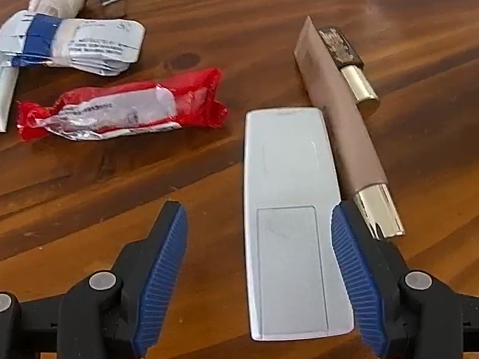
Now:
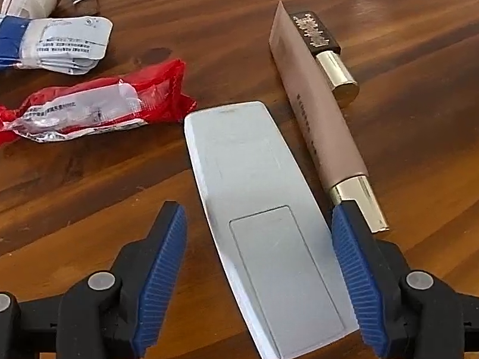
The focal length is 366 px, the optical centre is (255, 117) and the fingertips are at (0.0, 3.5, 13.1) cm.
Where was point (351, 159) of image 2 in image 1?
[372, 168]
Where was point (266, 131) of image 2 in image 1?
[315, 135]
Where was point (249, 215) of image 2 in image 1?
[276, 215]
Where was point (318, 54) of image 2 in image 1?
[343, 68]
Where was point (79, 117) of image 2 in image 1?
[116, 118]
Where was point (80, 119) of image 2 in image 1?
[116, 120]
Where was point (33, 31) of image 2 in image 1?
[64, 31]
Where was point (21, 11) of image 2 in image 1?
[50, 9]
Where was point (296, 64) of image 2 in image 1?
[322, 77]
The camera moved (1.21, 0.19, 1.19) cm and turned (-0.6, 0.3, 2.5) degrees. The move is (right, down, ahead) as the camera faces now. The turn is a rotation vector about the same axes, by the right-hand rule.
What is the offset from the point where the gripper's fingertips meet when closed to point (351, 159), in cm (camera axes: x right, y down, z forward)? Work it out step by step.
Same point in image 1: (372, 168)
Lens distortion: too large to triangulate
Estimated depth ≈ 13.7 cm
Right of the camera = (x - centre x) · depth / focal length = (351 - 255) · 13.7 / 366 = 3.6 cm
Down from the camera = (y - centre y) · depth / focal length = (159 - 117) · 13.7 / 366 = 1.6 cm
Offset = (right, down, depth) - fingertips = (3.6, 1.6, 13.7) - (0.0, 3.5, 13.1) = (3.6, -1.9, 0.6) cm
If I closed now, would that point be between the fingertips? maybe
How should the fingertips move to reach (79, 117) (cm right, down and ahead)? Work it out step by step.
Same point in image 1: (116, 118)
Lens distortion: too large to triangulate
Estimated depth ≈ 14.9 cm
Right of the camera ≈ -7.8 cm
Down from the camera ≈ 0.0 cm
Offset = (right, down, depth) - fingertips = (-7.8, 0.0, 14.9) - (0.0, 3.5, 13.1) = (-7.8, -3.5, 1.8) cm
If I closed now, would that point be between the fingertips? no
